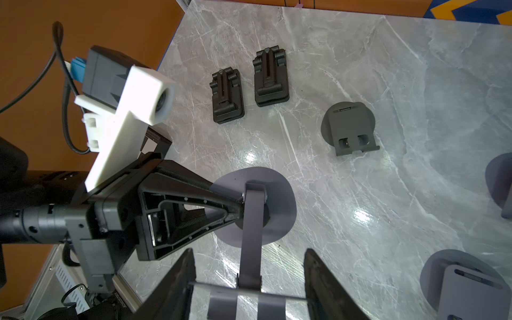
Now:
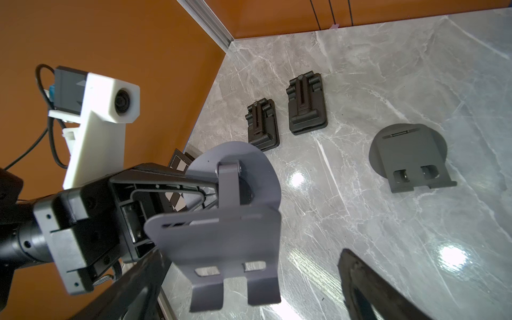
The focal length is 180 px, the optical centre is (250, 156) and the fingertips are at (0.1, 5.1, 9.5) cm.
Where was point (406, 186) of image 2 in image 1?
[346, 151]
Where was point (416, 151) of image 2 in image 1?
[356, 124]
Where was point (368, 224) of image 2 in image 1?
[317, 183]
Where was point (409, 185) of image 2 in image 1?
[349, 150]
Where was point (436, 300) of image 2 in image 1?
[359, 232]
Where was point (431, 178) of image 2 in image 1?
[363, 144]
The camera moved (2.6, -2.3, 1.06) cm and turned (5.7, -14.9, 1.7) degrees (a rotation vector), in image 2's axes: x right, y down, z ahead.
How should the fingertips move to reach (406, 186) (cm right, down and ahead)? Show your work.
Match in image 1: (346, 151)
Lens distortion: small, but non-square pixels can throw off triangulation
Depth: about 22.7 cm
Right of the camera: about 19.7 cm
Down from the camera: about 3.6 cm
Offset = (right, down, depth) - fingertips = (19.7, 3.6, 22.7) - (0.1, 5.1, 9.5) = (19.6, -1.5, 13.2) cm
Would closing now pinch that exact spot? no
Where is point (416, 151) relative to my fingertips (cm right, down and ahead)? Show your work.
Match in image 1: (356, 124)
Lens distortion: small, but non-square pixels can throw off triangulation
Depth: about 23.6 cm
Right of the camera: about 22.0 cm
Down from the camera: about -0.5 cm
Offset = (right, down, depth) - fingertips = (22.0, -0.5, 23.6) - (0.1, 5.1, 9.5) = (21.9, -5.6, 14.1) cm
Would closing now pinch that exact spot? no
